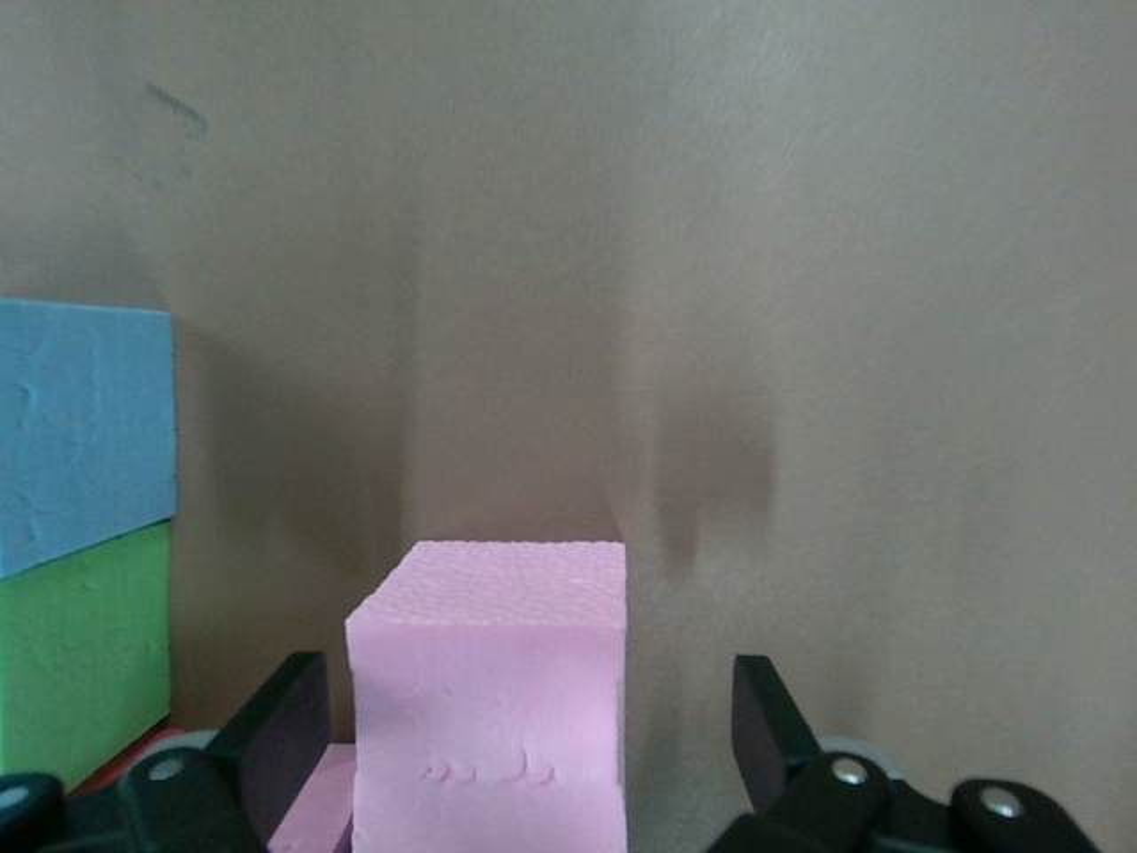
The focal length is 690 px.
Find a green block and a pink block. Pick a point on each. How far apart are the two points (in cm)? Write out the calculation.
Green block: pixel (84, 617), depth ≈ 17.4 cm
Pink block: pixel (487, 647), depth ≈ 13.5 cm
Gap in the image plane ≈ 10.8 cm
Depth gap = 17.4 - 13.5 = 3.9 cm
Straight-line distance = √(gap in the image plane² + depth gap²) = √(10.8² + 3.9²) = 11.5 cm
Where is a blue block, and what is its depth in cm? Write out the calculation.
Location: (84, 372)
Edge pixels: (87, 308), (87, 546)
Span in the image = 546 - 308 = 238 px
True span ≈ 5.9 cm
Distance from the camera = focal length · true span / span in the image = 690 · 5.9 / 238 = 17.1 cm
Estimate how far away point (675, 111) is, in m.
0.182
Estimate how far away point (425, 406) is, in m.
0.195
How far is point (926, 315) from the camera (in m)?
0.184
